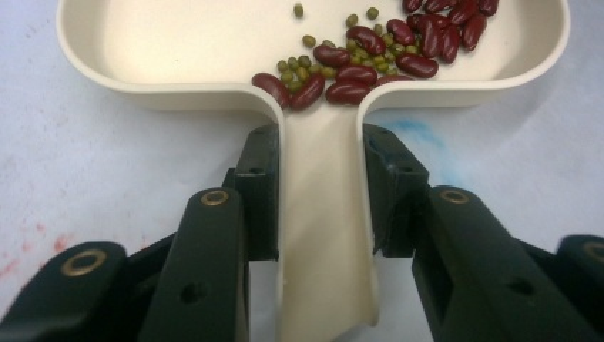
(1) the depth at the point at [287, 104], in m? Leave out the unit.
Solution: 0.104
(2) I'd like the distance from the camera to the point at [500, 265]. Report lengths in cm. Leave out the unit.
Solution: 4.8
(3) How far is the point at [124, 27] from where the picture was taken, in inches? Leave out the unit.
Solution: 4.7
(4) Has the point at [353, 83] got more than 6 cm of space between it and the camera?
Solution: Yes
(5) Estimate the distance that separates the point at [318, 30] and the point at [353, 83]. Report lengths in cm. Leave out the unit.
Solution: 3.0
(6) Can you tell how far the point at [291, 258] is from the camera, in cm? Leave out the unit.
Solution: 9.5
